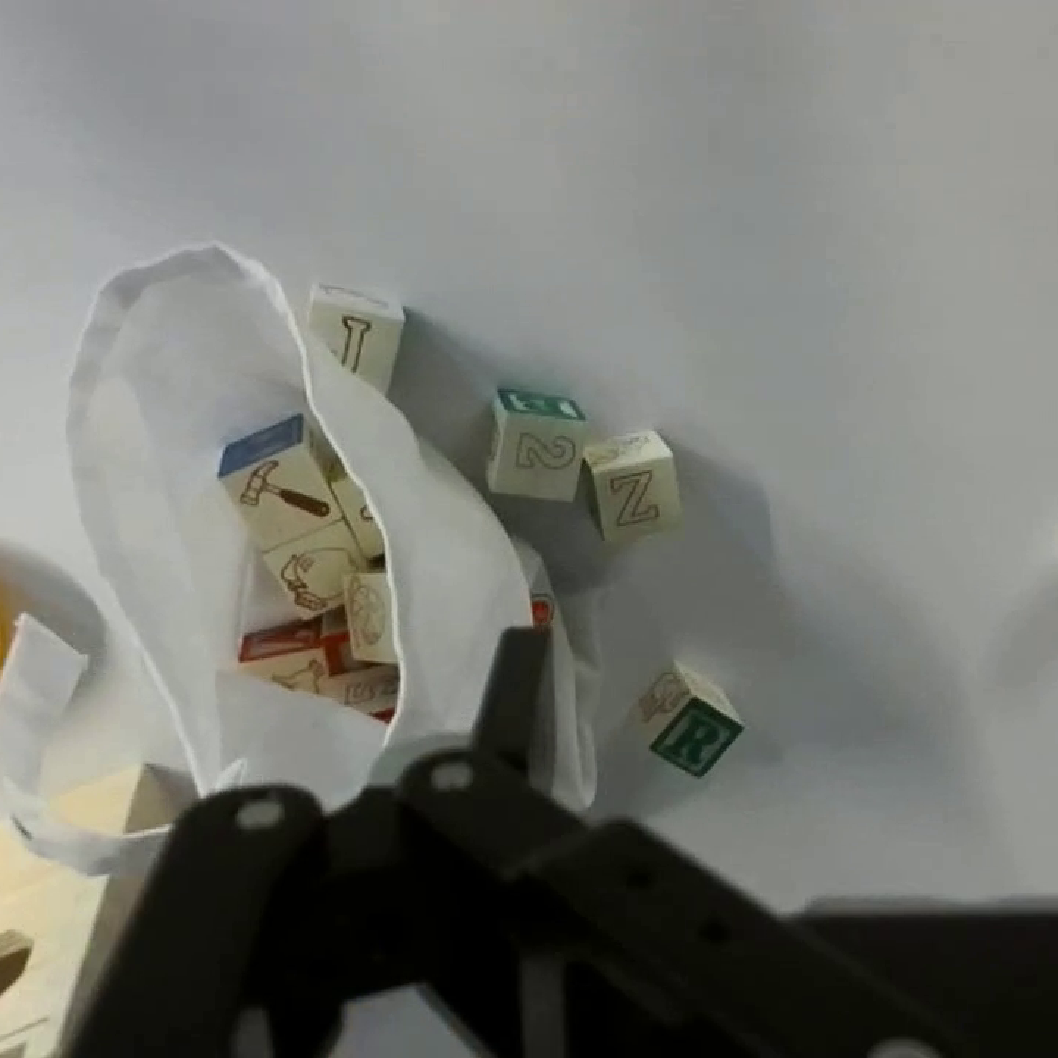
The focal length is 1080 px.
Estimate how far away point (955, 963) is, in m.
0.090
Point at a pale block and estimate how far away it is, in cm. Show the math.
Position in the image: (632, 485)
Opposite edges: (622, 434), (644, 537)
Size in pixels = √((644 - 622)² + (537 - 434)²) = 105 px
Real size ≈ 3.9 cm
Depth = focal length × real size / size in pixels = 1080 × 3.9 / 105 = 40.1 cm
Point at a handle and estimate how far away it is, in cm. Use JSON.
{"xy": [31, 682], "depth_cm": 38.2}
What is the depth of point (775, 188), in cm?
38.7
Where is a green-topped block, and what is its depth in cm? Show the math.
Position in the image: (537, 444)
Opposite edges: (531, 498), (543, 395)
Size in pixels = √((543 - 531)² + (498 - 395)²) = 104 px
Real size ≈ 3.7 cm
Depth = focal length × real size / size in pixels = 1080 × 3.7 / 104 = 38.4 cm
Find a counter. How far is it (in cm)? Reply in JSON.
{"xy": [873, 294], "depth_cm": 41.1}
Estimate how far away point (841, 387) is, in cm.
42.3
